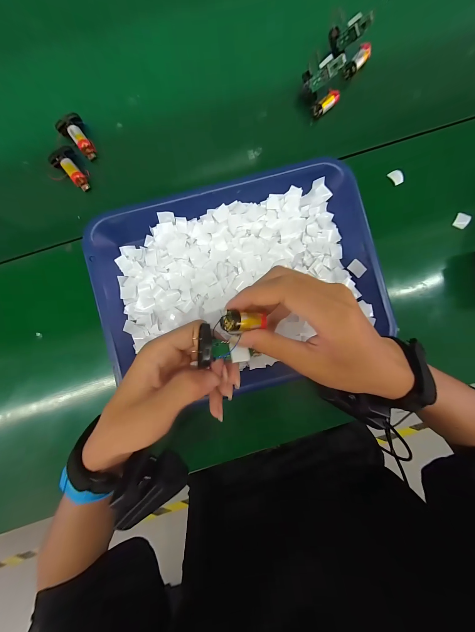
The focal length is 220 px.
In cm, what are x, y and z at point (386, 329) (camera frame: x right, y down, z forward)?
(18.0, 1.7, 26.4)

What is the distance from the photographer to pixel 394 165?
488 millimetres

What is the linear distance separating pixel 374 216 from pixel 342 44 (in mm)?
364

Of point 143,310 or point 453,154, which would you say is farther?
point 453,154

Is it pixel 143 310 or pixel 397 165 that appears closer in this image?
pixel 143 310

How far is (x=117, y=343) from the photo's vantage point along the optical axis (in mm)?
262

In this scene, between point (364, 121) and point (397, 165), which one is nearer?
point (364, 121)

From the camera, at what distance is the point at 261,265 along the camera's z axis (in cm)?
28.5

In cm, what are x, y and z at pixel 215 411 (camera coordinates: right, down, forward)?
(-1.9, 8.3, 18.9)

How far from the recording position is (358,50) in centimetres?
28.5

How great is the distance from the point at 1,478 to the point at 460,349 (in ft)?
2.234

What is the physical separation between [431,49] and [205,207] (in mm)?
404

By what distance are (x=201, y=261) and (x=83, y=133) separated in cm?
22.8

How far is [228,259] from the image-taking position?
0.281 metres

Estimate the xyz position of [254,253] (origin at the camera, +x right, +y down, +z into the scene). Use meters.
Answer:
(0.022, -0.081, 0.279)

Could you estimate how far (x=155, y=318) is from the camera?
0.274 metres

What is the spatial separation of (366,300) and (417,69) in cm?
37.6

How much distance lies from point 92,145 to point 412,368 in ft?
1.458

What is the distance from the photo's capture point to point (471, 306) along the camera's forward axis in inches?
12.36

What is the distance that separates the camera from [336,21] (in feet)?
0.901

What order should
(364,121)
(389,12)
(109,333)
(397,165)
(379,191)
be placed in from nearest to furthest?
(109,333), (389,12), (364,121), (397,165), (379,191)

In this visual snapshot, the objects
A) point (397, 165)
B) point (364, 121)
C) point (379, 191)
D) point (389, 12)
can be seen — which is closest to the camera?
point (389, 12)

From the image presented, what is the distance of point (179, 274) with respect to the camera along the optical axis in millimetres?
282
